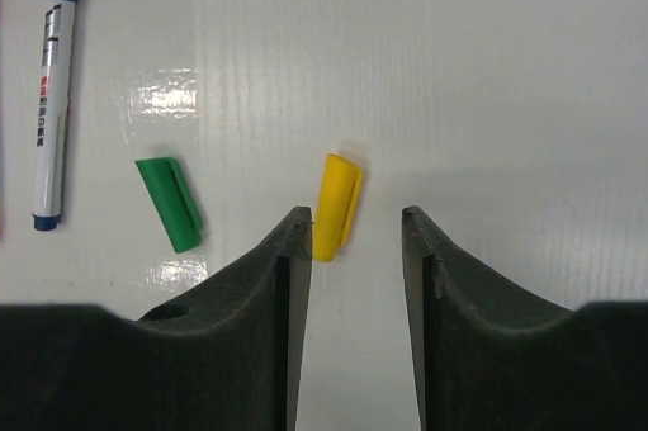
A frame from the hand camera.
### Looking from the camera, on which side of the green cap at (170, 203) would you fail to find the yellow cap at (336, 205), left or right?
left

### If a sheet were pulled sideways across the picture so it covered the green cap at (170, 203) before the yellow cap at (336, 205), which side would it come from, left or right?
left

